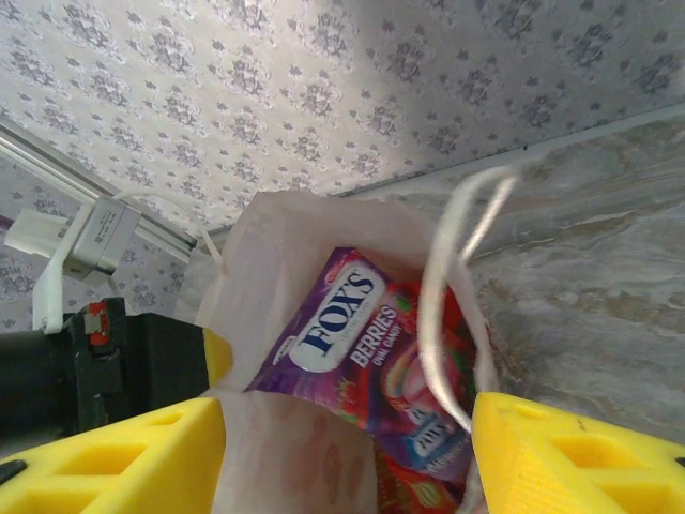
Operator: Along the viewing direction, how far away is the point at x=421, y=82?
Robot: 47.3 cm.
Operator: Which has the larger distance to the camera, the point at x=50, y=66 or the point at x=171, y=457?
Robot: The point at x=50, y=66.
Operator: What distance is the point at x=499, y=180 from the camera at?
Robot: 51.7 cm.
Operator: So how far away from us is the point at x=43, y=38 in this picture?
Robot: 46.6 cm.
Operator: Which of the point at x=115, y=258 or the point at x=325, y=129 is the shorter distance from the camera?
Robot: The point at x=115, y=258.
